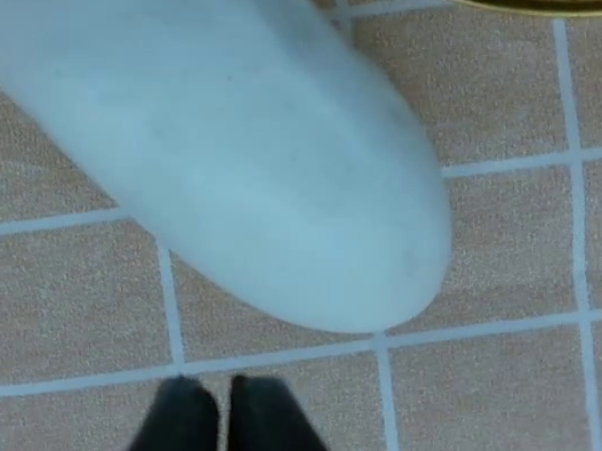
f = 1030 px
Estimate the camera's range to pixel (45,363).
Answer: 238 millimeters
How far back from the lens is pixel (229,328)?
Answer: 241 millimeters
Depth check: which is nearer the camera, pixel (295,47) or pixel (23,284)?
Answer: pixel (295,47)
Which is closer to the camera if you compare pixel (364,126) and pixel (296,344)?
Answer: pixel (364,126)
